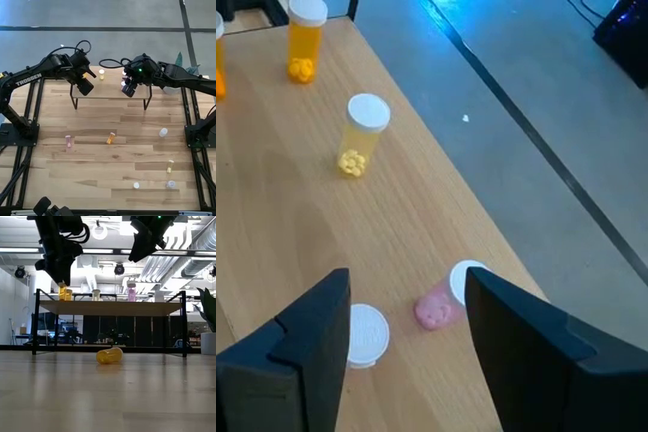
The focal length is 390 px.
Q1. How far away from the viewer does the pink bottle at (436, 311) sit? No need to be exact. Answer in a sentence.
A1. The camera is 239 mm from the pink bottle at (436, 311).

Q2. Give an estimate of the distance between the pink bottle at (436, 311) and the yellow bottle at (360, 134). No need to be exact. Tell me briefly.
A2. 117 mm or so.

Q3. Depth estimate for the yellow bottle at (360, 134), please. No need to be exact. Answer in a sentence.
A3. I'd estimate 235 mm.

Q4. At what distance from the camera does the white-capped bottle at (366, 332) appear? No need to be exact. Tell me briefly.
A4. Roughly 169 mm.

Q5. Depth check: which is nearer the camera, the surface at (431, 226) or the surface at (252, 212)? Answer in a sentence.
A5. The surface at (252, 212) is closer to the camera.

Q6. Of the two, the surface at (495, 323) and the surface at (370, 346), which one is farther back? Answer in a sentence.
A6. The surface at (370, 346) sits farther back.

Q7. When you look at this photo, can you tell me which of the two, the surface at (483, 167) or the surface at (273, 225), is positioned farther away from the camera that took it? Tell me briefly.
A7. Probably the surface at (483, 167).

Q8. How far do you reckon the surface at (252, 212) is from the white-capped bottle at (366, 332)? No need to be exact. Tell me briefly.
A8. Just about 123 mm.

